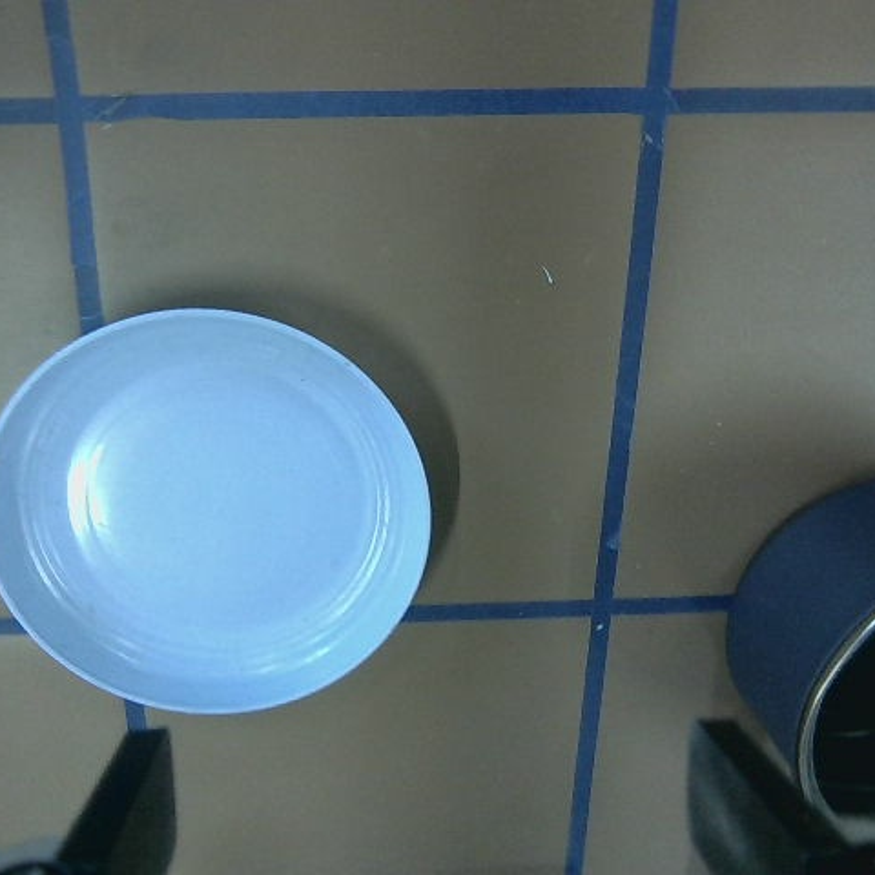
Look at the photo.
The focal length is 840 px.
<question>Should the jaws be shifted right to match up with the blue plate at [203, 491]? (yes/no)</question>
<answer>No</answer>
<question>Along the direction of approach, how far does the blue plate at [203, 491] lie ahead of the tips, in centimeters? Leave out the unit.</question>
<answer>23.9</answer>
